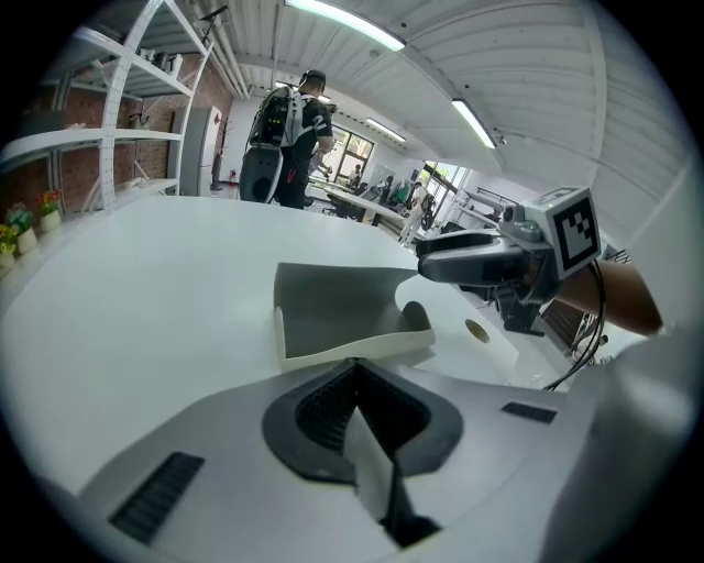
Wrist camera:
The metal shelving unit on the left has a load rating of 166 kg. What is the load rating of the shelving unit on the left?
The shelving unit is rated for 166 kg.
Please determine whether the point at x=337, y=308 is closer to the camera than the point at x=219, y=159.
Yes.
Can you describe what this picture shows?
A fisheye view from a gripper shows a white table with a curved, open grey-and-white object on it, another gripper at the right, and people working in a bright workshop behind.
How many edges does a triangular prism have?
Nine edges
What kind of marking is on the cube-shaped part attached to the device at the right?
It has a black-and-white square marker pattern.
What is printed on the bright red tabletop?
The tabletop is white, not red.
